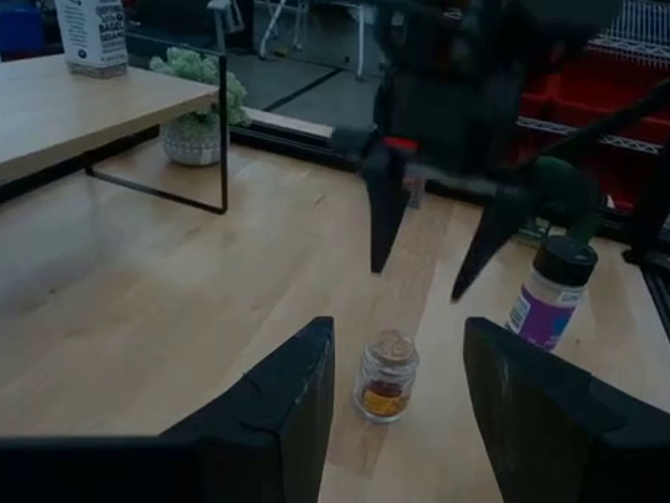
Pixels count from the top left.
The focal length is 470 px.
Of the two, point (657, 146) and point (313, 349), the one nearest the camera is point (313, 349).
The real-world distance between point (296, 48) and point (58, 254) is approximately 4.93 m.
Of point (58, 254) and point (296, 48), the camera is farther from point (296, 48).
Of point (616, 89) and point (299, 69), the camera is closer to point (616, 89).
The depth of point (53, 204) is 0.55 m.
